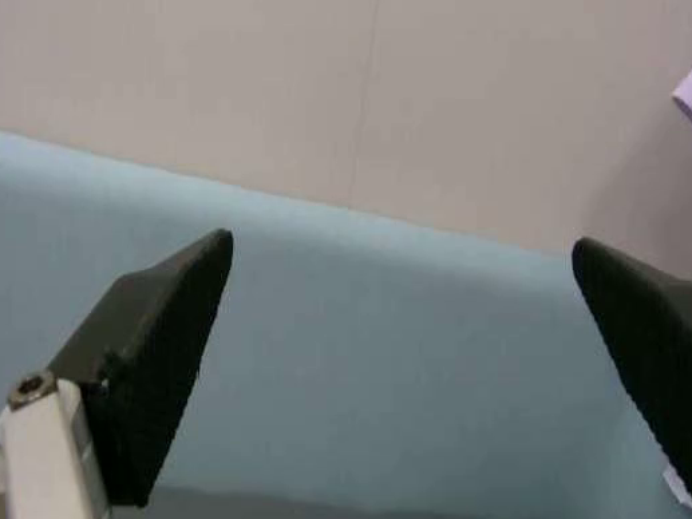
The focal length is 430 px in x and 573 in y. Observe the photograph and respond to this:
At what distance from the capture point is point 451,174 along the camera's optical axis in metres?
0.718

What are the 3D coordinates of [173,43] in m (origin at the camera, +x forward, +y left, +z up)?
(0.659, 0.259, 0.245)

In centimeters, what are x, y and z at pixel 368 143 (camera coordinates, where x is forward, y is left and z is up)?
(69.9, -3.8, 14.1)

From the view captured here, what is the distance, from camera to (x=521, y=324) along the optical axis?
713mm

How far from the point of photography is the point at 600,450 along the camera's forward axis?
2.510 feet

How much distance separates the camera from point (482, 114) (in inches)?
27.78

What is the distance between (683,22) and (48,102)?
3.300 ft

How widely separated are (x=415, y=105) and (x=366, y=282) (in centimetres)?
23.1

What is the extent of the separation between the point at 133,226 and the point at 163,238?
46mm

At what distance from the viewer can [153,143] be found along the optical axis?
0.683m

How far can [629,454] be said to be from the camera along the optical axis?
0.756m

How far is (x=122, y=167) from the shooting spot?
2.166 ft

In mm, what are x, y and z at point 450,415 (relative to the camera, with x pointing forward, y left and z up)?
(752, -184, -205)

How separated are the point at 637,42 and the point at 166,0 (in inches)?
29.51

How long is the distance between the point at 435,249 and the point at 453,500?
1.183 feet

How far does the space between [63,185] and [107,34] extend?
0.594 feet

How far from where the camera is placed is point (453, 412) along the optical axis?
0.751 metres

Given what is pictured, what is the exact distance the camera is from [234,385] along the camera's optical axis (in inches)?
28.42
